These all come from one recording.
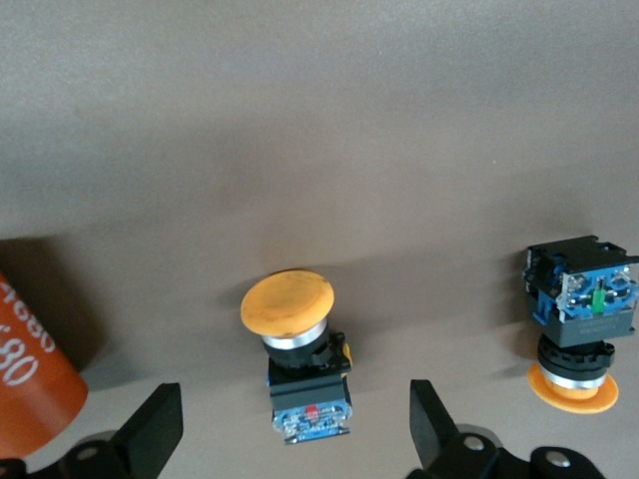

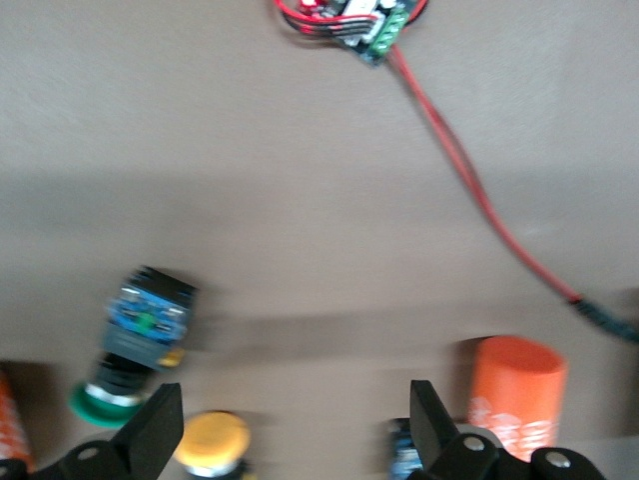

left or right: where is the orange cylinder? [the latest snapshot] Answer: Right.
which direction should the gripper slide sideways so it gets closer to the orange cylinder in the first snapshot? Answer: Left.
